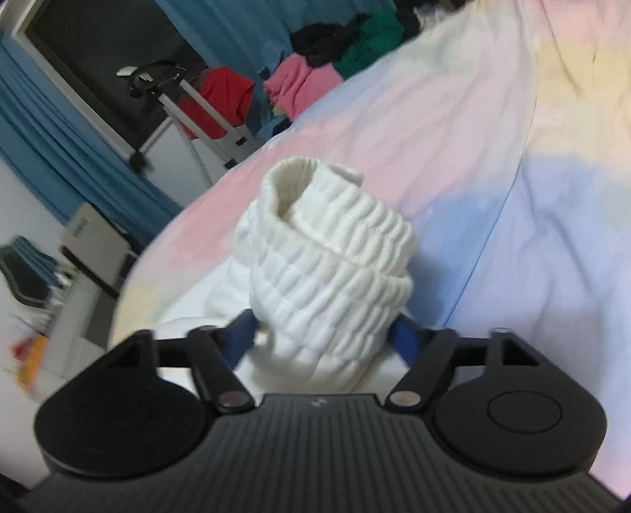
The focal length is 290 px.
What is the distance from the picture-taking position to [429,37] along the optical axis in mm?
421

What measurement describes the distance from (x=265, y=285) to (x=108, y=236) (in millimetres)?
1658

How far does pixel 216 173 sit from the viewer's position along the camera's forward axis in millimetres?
1701

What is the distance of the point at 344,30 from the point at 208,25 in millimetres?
820

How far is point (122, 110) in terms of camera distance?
4.671ft

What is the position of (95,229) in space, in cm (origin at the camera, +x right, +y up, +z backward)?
(-120.4, 12.3, -121.4)

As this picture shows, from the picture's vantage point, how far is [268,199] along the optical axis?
109 millimetres

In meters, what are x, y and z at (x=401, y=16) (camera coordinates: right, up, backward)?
(0.328, 0.983, -0.900)

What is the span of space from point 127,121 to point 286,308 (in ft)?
6.756

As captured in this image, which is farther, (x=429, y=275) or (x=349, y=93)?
(x=349, y=93)

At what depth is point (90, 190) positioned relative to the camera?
149.4 centimetres

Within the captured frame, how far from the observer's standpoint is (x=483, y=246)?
183mm

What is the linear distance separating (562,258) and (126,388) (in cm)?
22.0

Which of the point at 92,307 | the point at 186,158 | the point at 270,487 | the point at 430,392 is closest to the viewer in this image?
the point at 270,487

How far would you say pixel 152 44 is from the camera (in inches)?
47.85

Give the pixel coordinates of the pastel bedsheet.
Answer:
[532, 158]

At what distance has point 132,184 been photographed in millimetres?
1638
